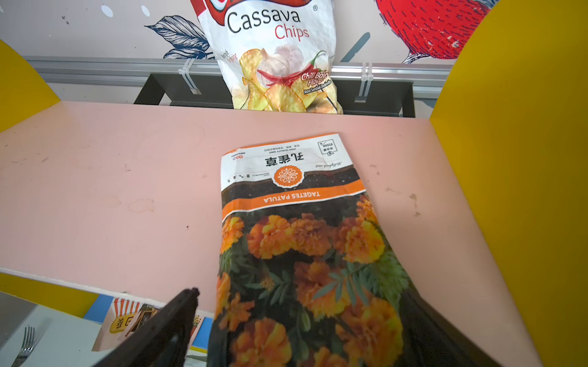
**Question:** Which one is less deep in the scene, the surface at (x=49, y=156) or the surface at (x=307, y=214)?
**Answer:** The surface at (x=307, y=214)

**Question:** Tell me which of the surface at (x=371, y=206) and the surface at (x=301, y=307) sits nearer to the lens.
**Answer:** The surface at (x=301, y=307)

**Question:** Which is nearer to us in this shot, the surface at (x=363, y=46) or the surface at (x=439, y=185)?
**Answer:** The surface at (x=439, y=185)

